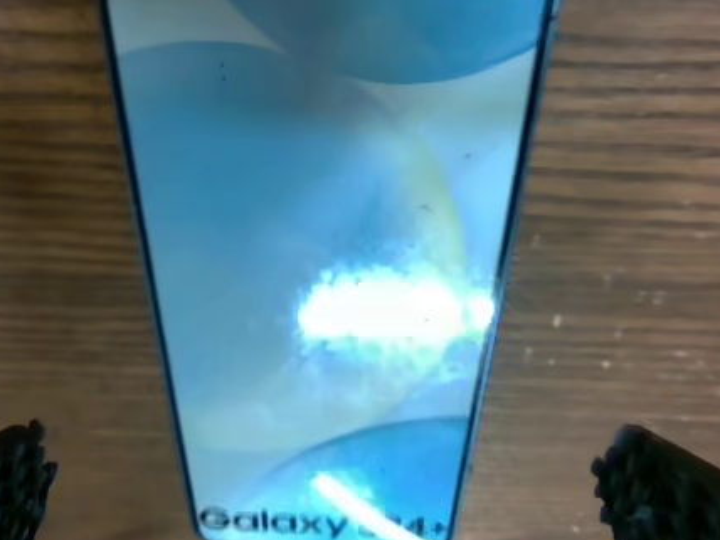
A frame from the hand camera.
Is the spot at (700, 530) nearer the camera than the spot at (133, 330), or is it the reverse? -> The spot at (700, 530)
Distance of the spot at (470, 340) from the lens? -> 123 mm
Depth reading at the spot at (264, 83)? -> 93 mm
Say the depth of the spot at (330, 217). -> 106 mm
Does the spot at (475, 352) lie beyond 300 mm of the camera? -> No
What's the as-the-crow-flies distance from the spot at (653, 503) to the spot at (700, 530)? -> 9 mm
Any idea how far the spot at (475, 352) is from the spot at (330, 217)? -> 46 mm
